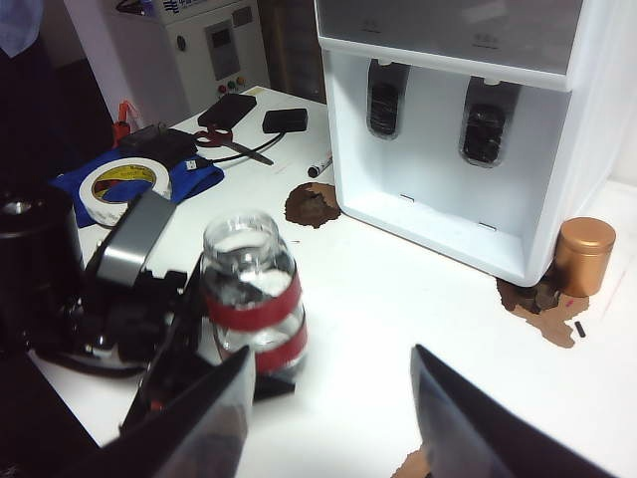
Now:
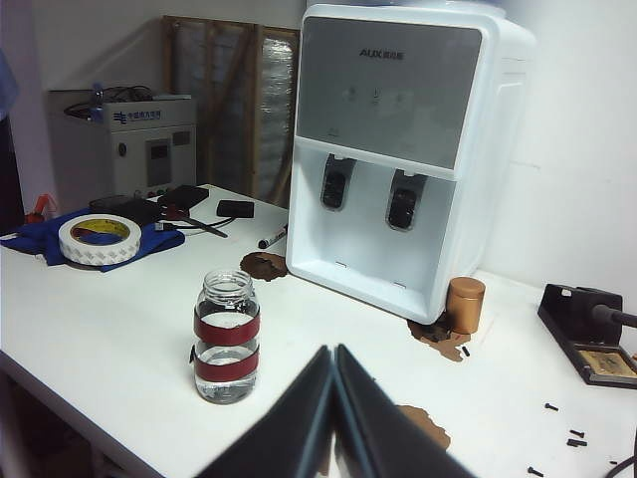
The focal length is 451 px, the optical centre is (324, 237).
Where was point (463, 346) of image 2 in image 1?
[576, 319]
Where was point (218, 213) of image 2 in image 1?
[265, 130]
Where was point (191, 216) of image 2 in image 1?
[234, 138]
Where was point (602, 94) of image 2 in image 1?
out of view
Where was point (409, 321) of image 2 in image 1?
[499, 280]
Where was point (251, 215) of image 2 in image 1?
[303, 128]
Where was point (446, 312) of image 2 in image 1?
[554, 267]
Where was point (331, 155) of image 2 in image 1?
[375, 61]
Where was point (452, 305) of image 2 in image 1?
[563, 258]
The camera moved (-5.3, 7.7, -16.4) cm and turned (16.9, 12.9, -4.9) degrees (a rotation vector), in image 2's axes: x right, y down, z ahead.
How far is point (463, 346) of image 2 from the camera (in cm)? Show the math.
In image 1: (576, 319)
Lens distortion: small
With the camera's turn undone = (576, 319) rotated by (-16.9, -12.9, 4.9) degrees = (461, 471)
Disparity in y = 471 - 346 = 125 px
Pixels from centre = 471 - 237 = 234 px
Depth = (focal length * move down - pixels from centre * move ahead) / disparity = (451 * 7.7 - 234 * (-16.4)) / 125 = (3472.7 - (-3837.6)) / 125 = 7310.3 / 125 = 58.5 cm
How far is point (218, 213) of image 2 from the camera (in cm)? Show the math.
In image 1: (265, 130)
Lens distortion: small
With the camera's turn undone = (265, 130) rotated by (-16.9, -12.9, 4.9) degrees = (163, 254)
Disparity in x = 163 - 218 = -55 px
Pixels from centre = 163 - 324 = -161 px
Depth = (focal length * move right - pixels from centre * move ahead) / disparity = (451 * (-5.3) - (-161) * (-16.4)) / (-55) = (-2390.3 - 2640.4) / (-55) = -5030.7 / (-55) = 91.5 cm
